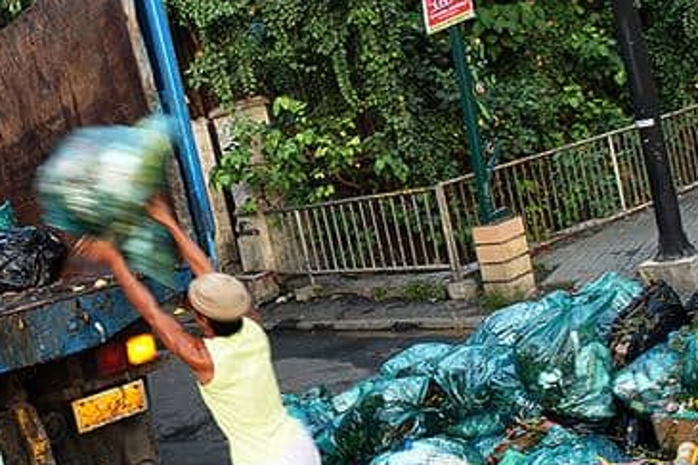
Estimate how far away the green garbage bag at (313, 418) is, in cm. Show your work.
Endpoints: (309, 388), (329, 457)
Real size ≈ 37.2 cm
Size in the image = √((329 − 309)² + (457 − 388)²) = 72 px
Focal length ≈ 920 px
Distance from the camera = focal length × real size ÷ size in the image = 920 × 37.2 ÷ 72 = 475.3 cm
